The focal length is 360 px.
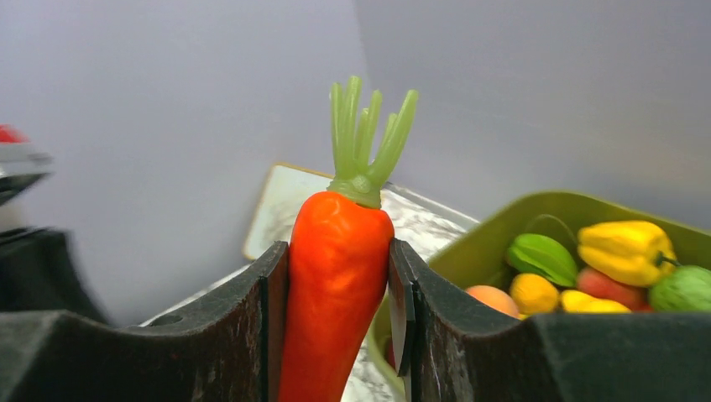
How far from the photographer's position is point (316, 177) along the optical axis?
0.698 meters

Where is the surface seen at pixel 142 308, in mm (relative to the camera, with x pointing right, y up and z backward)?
(-423, -213, -716)

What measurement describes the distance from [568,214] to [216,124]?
617 millimetres

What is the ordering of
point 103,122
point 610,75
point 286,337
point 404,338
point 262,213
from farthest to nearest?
1. point 262,213
2. point 103,122
3. point 610,75
4. point 286,337
5. point 404,338

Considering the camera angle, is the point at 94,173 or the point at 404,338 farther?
the point at 94,173

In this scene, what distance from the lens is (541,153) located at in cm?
57.6

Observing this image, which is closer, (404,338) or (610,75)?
(404,338)

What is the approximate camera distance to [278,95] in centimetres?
73.9

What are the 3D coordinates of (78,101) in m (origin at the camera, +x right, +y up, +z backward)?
(-0.425, 0.152, -0.556)

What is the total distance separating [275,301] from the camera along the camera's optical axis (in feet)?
0.385

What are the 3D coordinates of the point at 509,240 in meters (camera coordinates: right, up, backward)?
(0.226, -0.058, -0.532)

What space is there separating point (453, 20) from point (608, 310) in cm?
48.1

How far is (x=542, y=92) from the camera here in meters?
0.531

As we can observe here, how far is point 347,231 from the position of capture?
12.6 cm

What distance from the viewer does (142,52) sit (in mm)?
583

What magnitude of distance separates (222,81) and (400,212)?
45.9cm

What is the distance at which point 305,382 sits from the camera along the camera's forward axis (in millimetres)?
129

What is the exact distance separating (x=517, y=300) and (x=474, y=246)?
92 millimetres

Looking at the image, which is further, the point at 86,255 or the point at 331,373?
the point at 86,255

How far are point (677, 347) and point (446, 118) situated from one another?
71.8 centimetres

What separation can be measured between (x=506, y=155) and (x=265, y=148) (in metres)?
0.470

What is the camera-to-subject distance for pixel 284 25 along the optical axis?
70.2 centimetres

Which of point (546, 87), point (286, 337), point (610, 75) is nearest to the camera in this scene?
point (286, 337)
